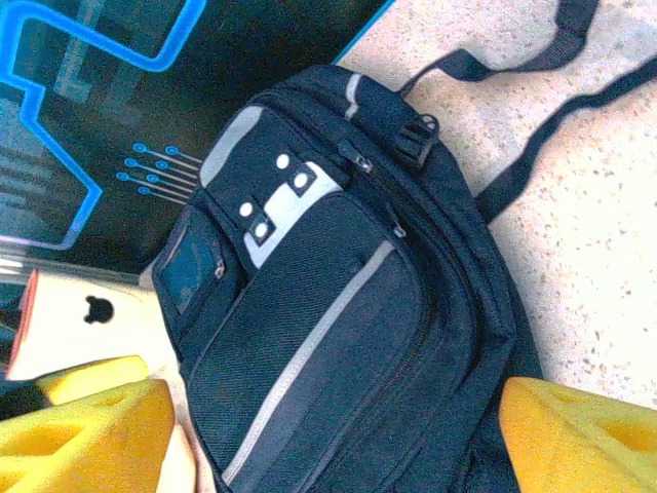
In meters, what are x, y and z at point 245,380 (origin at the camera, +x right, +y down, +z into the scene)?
(-0.065, 0.100, 0.310)

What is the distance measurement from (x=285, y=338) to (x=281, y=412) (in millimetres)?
50

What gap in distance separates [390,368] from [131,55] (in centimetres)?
44.4

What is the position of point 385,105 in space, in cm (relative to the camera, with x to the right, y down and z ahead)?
(4.5, -11.8, 32.5)

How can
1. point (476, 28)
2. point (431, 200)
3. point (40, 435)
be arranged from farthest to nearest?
1. point (476, 28)
2. point (431, 200)
3. point (40, 435)

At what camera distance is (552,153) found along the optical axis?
0.841 ft

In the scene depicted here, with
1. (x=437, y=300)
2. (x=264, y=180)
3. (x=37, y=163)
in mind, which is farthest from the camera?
(x=37, y=163)

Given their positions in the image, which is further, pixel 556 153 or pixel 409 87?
pixel 409 87

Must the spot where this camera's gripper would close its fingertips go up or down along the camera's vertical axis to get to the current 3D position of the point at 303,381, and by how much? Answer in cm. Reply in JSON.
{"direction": "down", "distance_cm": 5.3}

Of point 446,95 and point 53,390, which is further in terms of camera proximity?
point 446,95

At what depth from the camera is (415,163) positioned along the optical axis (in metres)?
0.29

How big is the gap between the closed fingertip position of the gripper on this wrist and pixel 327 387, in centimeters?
16.7

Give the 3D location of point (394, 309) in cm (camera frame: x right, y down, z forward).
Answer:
(3.8, 3.5, 23.6)

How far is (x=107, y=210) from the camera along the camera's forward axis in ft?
2.23

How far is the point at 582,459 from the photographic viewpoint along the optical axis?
0.212 ft

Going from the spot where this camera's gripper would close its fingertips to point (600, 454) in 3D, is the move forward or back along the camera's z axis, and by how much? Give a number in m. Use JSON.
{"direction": "back", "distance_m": 0.033}

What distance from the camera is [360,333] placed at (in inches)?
9.72

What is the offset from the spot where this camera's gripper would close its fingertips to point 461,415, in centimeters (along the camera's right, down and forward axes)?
(7.1, 5.6, 12.8)

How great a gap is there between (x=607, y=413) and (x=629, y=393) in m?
0.17

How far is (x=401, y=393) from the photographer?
0.23 m

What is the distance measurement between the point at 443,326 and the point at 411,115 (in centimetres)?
16.3

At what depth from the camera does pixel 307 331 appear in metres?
0.28

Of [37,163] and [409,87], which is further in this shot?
[37,163]

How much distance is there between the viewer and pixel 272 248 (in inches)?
13.96

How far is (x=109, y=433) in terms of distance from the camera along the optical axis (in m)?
0.07

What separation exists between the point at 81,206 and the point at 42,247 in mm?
164

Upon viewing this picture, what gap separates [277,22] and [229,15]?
52 mm
